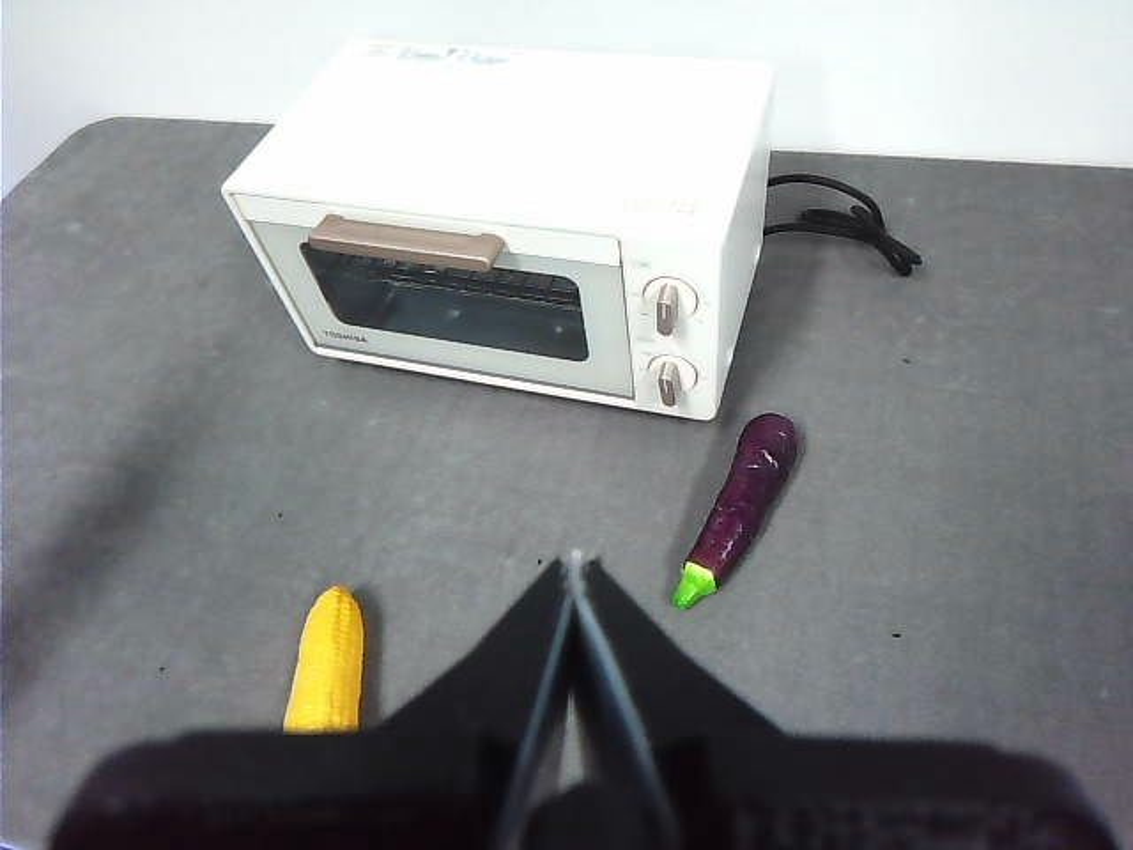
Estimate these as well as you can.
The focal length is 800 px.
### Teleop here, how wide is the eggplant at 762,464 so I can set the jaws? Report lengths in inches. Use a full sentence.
The breadth of the eggplant at 762,464 is about 1.5 inches.

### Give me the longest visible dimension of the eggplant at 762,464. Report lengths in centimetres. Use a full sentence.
The longest side of the eggplant at 762,464 is approximately 15.2 centimetres.

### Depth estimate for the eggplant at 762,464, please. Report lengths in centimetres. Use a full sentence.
The camera sees the eggplant at 762,464 at a depth of 57.2 centimetres.

